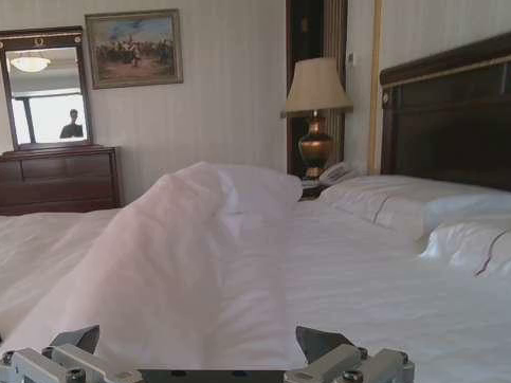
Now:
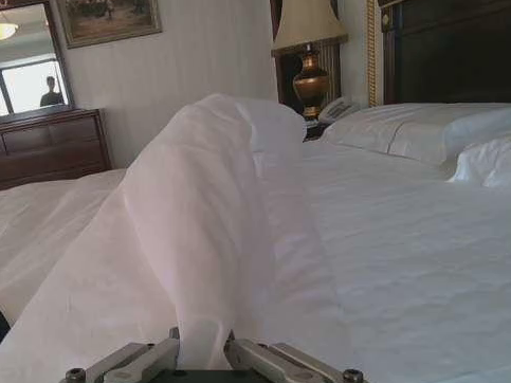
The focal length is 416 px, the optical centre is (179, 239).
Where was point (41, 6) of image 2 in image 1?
[74, 49]
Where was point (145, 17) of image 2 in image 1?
[168, 68]
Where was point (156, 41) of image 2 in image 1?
[176, 91]
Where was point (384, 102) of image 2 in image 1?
[381, 171]
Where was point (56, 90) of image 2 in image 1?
[78, 122]
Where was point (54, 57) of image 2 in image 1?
[80, 92]
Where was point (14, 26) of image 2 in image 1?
[46, 61]
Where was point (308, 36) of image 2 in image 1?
[315, 104]
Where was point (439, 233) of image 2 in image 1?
[397, 303]
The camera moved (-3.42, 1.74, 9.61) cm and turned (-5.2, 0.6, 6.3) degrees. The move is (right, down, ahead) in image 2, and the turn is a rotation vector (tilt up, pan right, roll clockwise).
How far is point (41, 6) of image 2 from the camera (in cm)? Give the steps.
Same point in image 1: (74, 49)
Lens distortion: small
With the camera's turn undone = (74, 49) rotated by (5.2, -0.6, -6.3) degrees = (41, 15)
Disparity in y = 15 - 6 = 9 px, too small to triangulate
Depth by eye ≈ 324.2 cm
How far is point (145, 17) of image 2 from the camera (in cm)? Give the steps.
Same point in image 1: (168, 68)
Lens distortion: small
With the camera's turn undone = (168, 68) rotated by (5.2, -0.6, -6.3) degrees = (141, 25)
Disparity in y = 25 - 17 = 8 px, too small to triangulate
Depth by eye ≈ 337.0 cm
